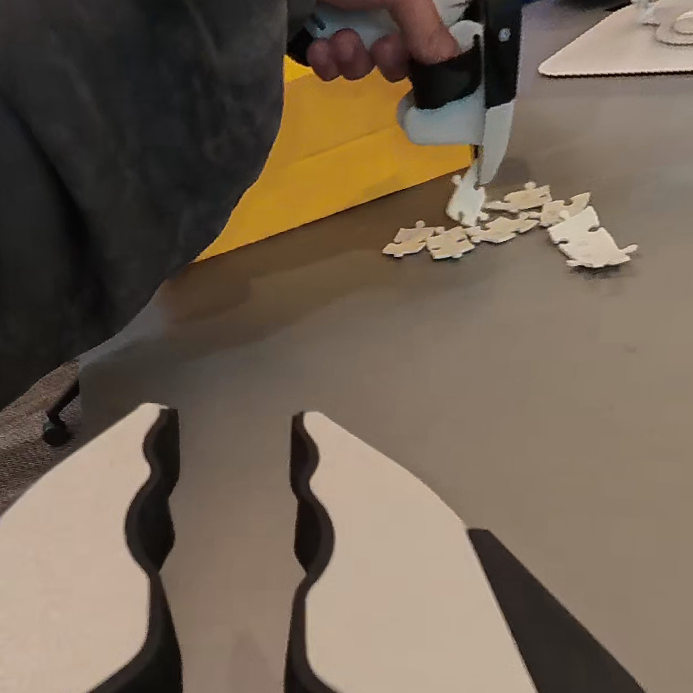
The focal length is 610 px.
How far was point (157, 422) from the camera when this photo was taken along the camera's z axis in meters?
0.114

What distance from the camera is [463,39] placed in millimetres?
388

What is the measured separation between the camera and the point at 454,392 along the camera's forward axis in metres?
0.313

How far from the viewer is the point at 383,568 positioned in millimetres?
83

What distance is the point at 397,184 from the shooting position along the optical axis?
51.2 centimetres

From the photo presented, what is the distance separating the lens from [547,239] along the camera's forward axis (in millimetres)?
412

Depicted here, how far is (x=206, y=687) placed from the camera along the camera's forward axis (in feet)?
0.657

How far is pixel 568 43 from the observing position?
702 mm

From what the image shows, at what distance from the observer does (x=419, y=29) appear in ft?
1.205
